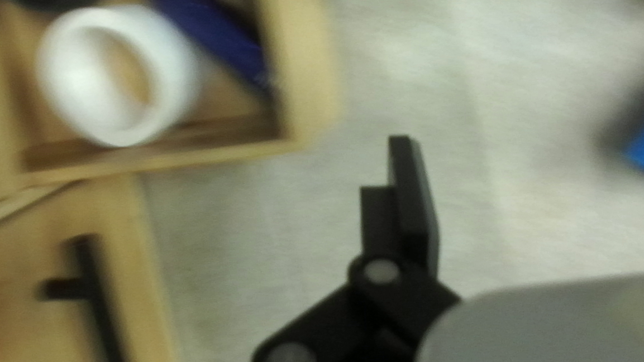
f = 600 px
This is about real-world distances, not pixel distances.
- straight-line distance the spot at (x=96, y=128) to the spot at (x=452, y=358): 24.4 centimeters
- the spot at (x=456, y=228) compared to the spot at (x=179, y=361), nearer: The spot at (x=456, y=228)
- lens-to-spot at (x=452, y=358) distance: 7.4 centimeters
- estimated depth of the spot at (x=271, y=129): 27.7 centimeters
